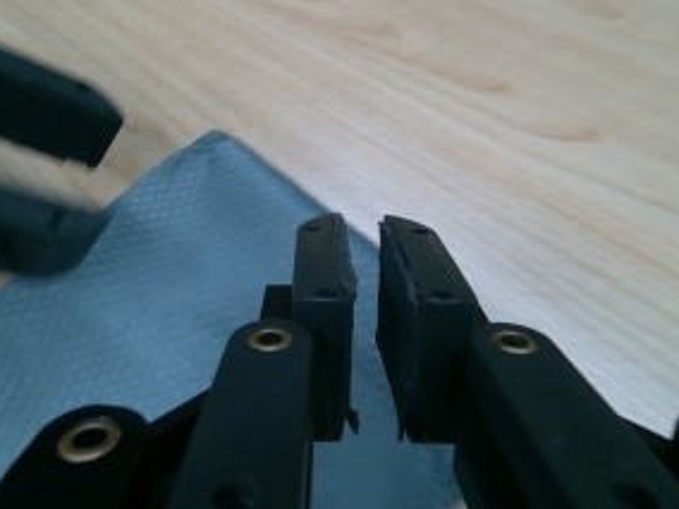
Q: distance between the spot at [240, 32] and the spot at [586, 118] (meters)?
0.131 m.
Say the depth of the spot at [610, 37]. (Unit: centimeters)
18.9 cm.
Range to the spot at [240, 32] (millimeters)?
201 mm.
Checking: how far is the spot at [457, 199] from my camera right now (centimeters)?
15.9 cm.
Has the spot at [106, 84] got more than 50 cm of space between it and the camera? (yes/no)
No.
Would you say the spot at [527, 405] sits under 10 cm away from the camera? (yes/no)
Yes.
